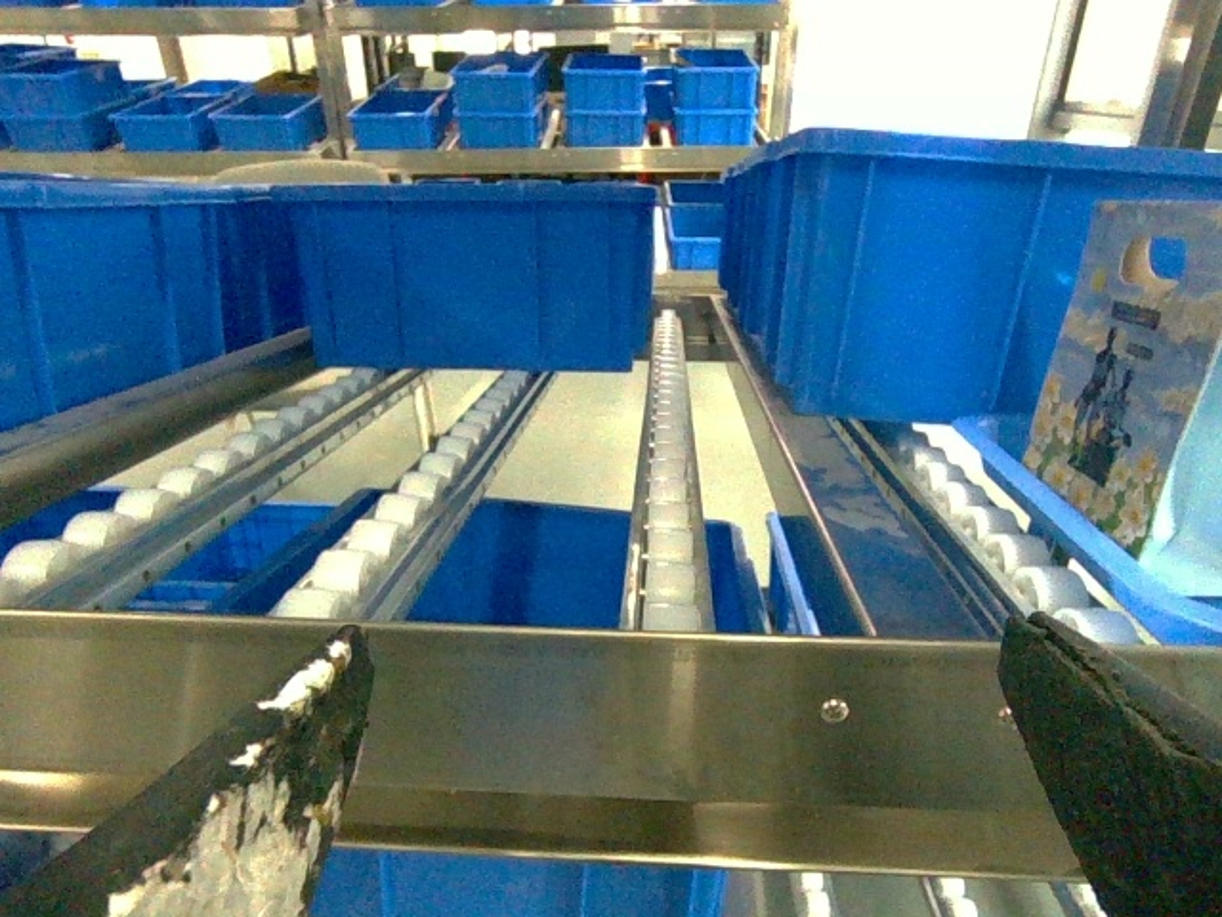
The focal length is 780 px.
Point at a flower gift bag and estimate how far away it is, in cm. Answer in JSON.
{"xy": [1127, 428], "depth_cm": 33.4}
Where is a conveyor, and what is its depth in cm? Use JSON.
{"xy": [854, 755], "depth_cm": 25.7}
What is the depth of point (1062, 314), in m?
0.466
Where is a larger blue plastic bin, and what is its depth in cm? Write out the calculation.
Position in the image: (524, 276)
Endpoints: (302, 276), (650, 276)
Apparent size = 650 − 302 = 348 px
Real size ≈ 31.8 cm
Distance = focal length × real size / apparent size = 780 × 31.8 / 348 = 71.3 cm
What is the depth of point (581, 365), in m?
0.729
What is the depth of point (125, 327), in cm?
57.1
